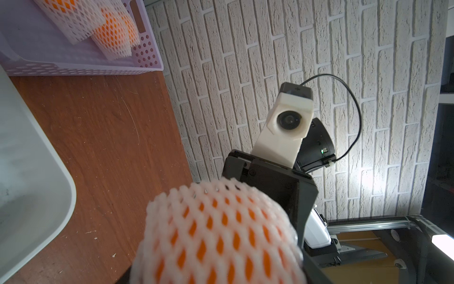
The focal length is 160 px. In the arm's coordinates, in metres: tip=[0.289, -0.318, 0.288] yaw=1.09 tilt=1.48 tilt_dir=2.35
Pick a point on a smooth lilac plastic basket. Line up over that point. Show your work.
Smooth lilac plastic basket: pixel (37, 51)
Where the gripper would land: left of the image
Offset right in the image: about -0.104 m (measured in the arm's xy plane; from this camera angle, the point appears right of the landing spot)
Offset up in the image: about 0.232 m
Image right, in the arm's axes = (cos(yaw), sin(yaw)) = (cos(1.09), sin(1.09)) = (0.462, 0.887)
Image up, in the arm's axes = (-sin(yaw), cos(yaw)) = (-0.887, 0.462)
Move = offset right * image right + offset up * image up = -0.104 * (0.462, 0.887) + 0.232 * (-0.887, 0.462) = (-0.254, 0.015) m
Target = tip + move = (0.289, -0.318) + (-0.254, 0.015) = (0.035, -0.303) m
Distance to move = sqrt((-0.254)^2 + 0.015^2) = 0.254 m
Lined up to begin with (within 0.02 m)? 0.254 >= 0.02, so no
